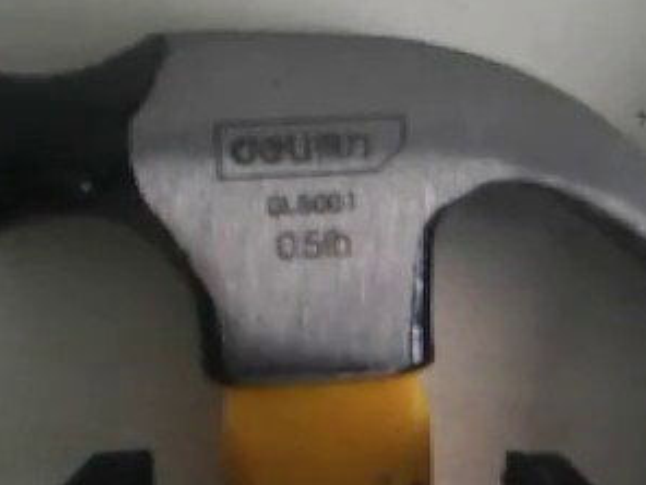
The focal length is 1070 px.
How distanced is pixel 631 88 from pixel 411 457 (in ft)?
0.187

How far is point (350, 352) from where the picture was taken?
0.119 meters

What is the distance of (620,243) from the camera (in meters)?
0.128

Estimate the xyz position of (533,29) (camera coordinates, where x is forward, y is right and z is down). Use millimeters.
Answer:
(139, 27, -27)

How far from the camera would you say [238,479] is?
123 millimetres

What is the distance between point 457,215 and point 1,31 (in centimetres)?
6.2

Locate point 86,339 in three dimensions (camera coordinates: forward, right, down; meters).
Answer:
(0.139, -0.031, 0.013)

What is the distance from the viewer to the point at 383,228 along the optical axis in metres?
0.116

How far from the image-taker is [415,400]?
122 millimetres

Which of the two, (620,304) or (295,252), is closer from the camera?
(295,252)

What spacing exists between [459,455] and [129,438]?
0.044m

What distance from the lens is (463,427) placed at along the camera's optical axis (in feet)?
0.474

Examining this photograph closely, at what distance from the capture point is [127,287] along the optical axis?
138 mm

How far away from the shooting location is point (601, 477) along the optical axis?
0.147m

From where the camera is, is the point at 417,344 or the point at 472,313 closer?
the point at 417,344

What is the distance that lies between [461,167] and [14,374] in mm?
64

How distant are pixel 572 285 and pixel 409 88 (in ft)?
0.140

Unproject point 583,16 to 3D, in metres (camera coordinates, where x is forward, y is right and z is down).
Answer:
(0.139, 0.034, -0.029)

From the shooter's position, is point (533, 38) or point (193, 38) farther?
point (533, 38)

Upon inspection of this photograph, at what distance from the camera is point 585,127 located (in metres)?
0.120
